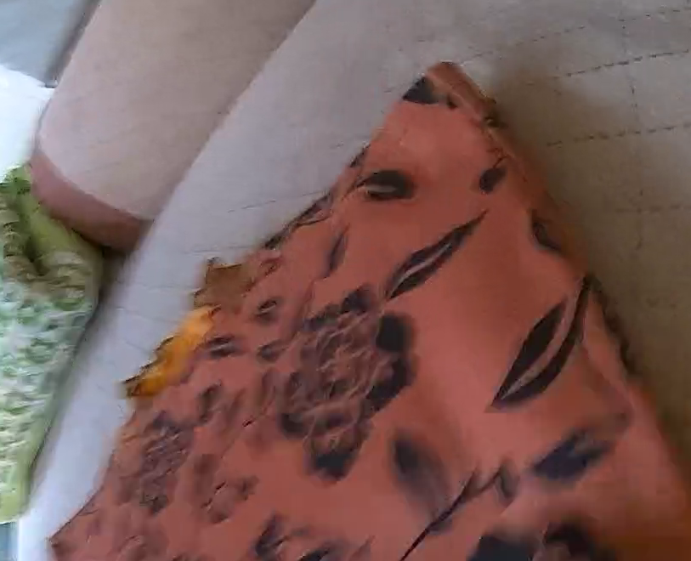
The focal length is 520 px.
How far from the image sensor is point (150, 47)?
58.2 centimetres

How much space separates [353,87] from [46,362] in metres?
0.58

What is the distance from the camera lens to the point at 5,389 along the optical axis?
64.7 cm

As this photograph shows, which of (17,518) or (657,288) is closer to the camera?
(657,288)

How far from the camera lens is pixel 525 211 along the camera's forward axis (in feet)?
0.54

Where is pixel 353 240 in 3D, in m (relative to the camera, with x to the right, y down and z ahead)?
(0.004, -0.018, 0.232)

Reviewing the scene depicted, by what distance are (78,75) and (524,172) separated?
65.0 centimetres

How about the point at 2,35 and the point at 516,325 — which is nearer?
the point at 516,325

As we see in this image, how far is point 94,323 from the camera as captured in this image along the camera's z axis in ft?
2.31

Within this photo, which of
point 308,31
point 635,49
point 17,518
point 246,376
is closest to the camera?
point 635,49

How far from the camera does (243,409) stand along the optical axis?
0.843 feet

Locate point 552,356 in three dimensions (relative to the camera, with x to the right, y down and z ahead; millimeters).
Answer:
(57, 18, 136)

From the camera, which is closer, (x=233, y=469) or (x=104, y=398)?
(x=233, y=469)

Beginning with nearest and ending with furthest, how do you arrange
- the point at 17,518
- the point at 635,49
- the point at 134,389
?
the point at 635,49, the point at 134,389, the point at 17,518

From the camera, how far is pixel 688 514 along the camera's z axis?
91 millimetres

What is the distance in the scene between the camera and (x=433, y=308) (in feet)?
0.58

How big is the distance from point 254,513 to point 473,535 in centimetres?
11.6

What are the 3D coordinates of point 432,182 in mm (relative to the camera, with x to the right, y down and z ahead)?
(35, -40, 205)

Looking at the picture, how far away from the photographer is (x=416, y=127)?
0.22 meters

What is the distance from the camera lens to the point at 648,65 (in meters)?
0.16

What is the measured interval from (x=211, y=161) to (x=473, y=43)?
0.37m

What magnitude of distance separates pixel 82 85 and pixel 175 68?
0.14m

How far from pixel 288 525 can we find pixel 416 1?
34.8 centimetres
